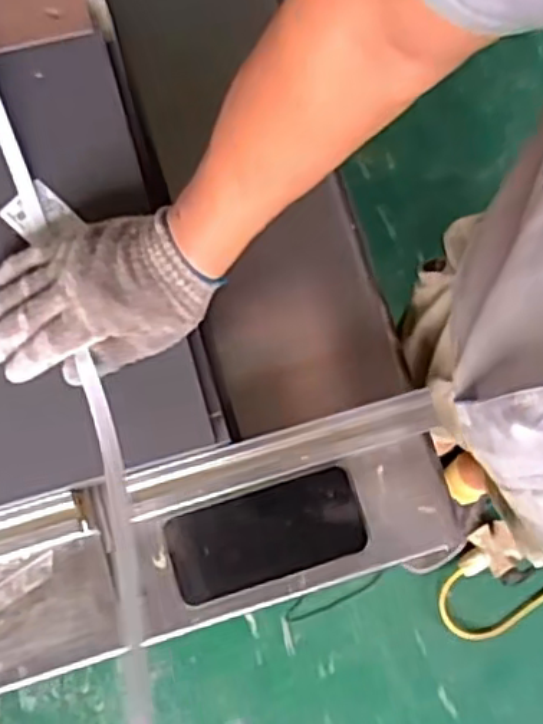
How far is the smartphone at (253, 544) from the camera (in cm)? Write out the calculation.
Edge pixels: (172, 565), (360, 504)
True size parallel to the image plane ≈ 15.6 cm
Size in pixels = √((360 - 172)² + (565 - 504)²) = 198 px
Focal length ≈ 830 px
Depth = focal length · true size / size in pixels = 830 · 15.6 / 198 = 65.4 cm
